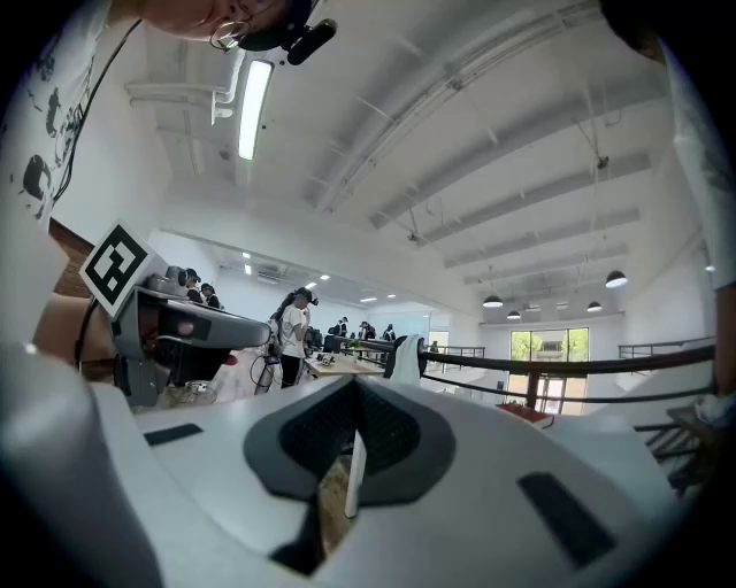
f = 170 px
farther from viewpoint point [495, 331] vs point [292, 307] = point [495, 331]
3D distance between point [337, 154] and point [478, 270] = 5.44 meters
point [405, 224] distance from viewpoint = 3.80 meters
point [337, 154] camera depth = 2.19 meters
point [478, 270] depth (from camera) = 5.20 meters
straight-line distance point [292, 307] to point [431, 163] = 2.92 meters
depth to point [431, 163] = 2.27 meters
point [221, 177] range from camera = 2.33 meters
